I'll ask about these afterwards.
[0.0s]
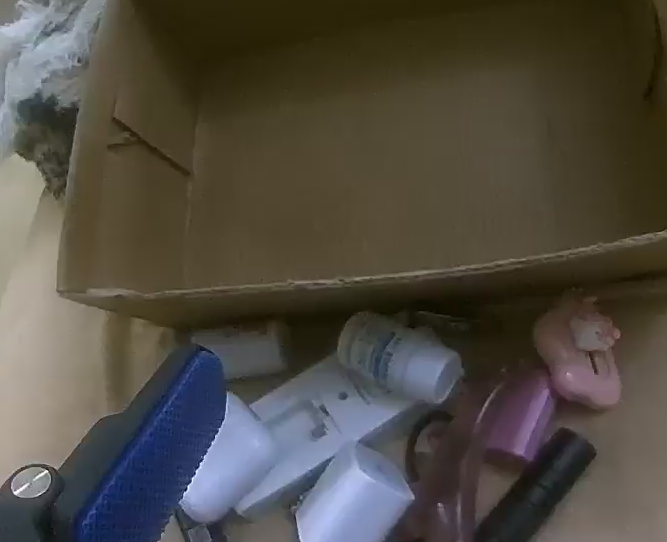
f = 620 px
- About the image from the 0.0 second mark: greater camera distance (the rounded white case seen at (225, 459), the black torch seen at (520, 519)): The rounded white case
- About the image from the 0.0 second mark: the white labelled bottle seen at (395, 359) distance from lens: 24.5 cm
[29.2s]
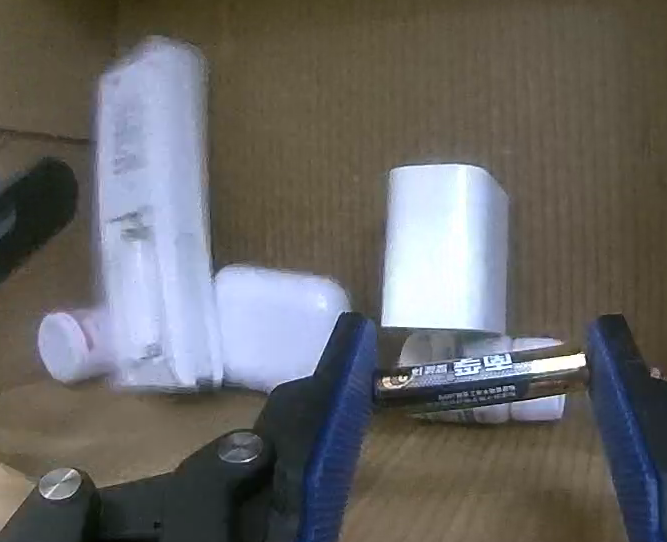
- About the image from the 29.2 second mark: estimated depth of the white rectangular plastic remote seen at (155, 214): 20.7 cm
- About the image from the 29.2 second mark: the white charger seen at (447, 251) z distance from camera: 14.7 cm
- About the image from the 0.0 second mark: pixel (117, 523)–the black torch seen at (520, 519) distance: 17.8 cm
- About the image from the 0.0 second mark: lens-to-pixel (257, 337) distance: 29.6 cm
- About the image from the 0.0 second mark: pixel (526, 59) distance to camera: 31.3 cm
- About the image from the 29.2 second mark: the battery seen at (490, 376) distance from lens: 12.3 cm
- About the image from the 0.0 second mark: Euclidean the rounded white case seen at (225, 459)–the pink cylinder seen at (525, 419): 13.0 cm
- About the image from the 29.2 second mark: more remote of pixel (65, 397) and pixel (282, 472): Pixel (65, 397)
